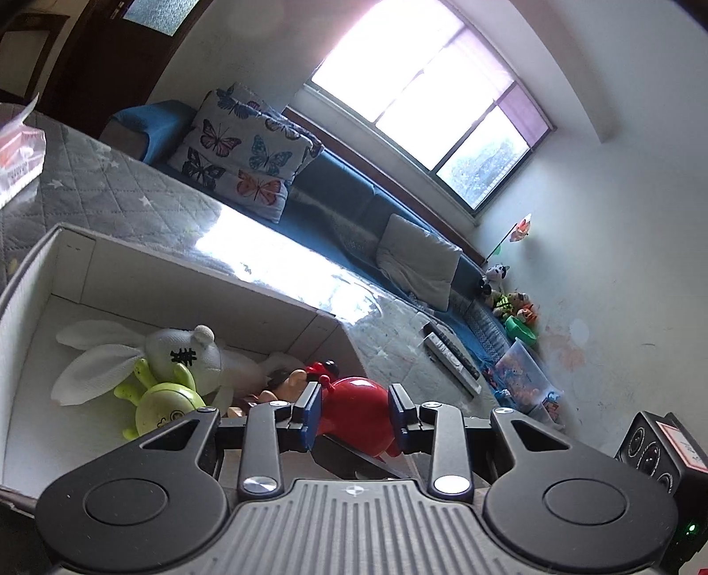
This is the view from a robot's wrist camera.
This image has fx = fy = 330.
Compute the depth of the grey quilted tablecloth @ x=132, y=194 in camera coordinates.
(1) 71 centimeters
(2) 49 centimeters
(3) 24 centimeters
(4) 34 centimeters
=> 4
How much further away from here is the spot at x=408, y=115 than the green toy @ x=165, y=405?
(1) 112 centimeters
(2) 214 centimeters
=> 2
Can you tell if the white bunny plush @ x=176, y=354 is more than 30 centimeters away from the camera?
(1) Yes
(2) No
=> 2
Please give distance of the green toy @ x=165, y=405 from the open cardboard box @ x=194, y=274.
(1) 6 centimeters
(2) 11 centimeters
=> 2
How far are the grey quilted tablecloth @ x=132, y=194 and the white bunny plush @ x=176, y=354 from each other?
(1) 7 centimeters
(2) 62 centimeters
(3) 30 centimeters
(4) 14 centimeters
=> 3
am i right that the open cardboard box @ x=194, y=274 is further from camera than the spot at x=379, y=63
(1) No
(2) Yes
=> 1
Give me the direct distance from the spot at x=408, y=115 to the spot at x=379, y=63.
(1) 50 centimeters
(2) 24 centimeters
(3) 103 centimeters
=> 1
